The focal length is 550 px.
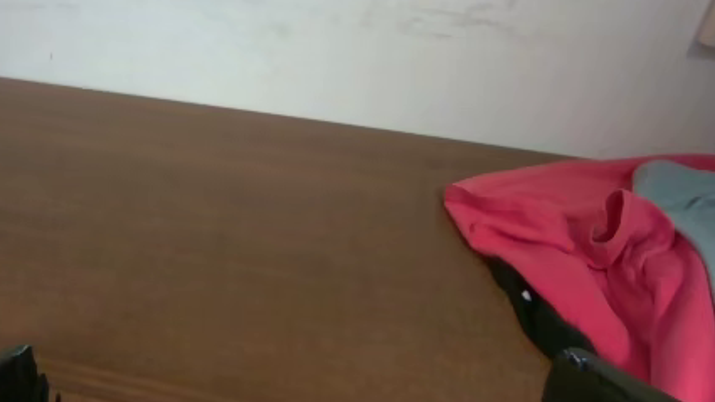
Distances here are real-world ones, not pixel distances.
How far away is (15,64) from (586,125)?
0.653 metres

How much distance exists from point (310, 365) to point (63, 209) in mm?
237

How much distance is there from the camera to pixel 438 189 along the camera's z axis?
0.529 m

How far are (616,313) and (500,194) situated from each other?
0.519 ft

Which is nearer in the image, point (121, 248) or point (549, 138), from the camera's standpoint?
point (121, 248)

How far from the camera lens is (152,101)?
60.0 centimetres

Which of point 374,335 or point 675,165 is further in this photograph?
point 675,165

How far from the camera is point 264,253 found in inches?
15.90

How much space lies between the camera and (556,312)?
1.230ft

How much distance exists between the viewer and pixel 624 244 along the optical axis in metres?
0.422

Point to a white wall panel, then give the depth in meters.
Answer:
[651, 17], 0.565 meters

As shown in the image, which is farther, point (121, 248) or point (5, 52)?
point (5, 52)

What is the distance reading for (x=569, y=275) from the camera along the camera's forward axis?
0.405 m

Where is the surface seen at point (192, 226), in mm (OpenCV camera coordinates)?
(-129, 20, 415)

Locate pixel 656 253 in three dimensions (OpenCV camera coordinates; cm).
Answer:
(20.5, 3.5, 40.5)

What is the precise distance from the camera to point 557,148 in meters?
0.639

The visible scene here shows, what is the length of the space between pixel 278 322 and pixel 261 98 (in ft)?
1.091

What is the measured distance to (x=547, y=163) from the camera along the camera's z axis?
0.599m
